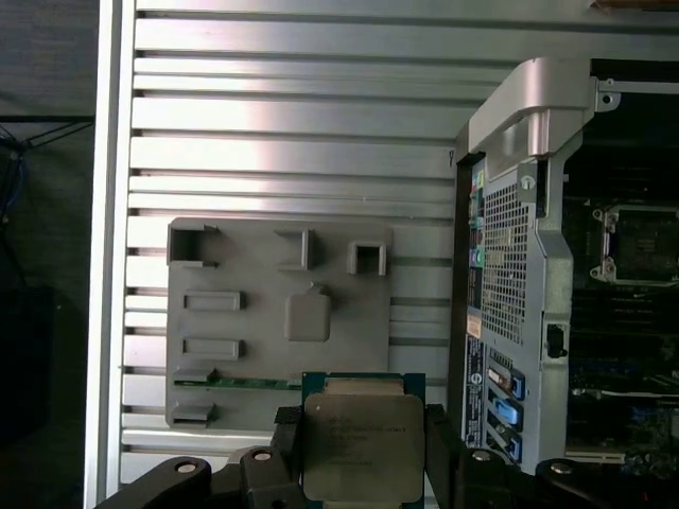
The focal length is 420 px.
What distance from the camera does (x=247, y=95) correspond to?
0.420 meters

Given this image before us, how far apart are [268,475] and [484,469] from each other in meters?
0.054

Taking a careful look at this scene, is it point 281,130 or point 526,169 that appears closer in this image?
point 526,169

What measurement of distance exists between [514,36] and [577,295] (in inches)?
10.31

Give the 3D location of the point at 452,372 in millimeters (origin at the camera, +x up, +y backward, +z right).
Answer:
(-109, -401, 110)

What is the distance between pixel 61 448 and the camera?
1.262 metres

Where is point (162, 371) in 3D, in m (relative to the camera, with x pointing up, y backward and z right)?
(-0.114, -0.423, -0.176)

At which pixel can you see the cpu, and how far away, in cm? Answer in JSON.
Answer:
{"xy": [363, 446], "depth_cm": 14.8}

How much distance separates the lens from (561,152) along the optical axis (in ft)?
0.851

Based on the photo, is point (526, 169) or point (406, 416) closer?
point (406, 416)

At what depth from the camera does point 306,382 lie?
0.158 meters

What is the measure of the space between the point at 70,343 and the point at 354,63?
1268mm

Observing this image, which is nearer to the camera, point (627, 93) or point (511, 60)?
point (627, 93)

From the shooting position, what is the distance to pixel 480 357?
39.8 cm

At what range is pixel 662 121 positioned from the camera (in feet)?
1.017

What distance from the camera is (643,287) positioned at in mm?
392

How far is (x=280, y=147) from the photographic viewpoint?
42.0 cm

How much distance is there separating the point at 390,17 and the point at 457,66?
8.3 centimetres
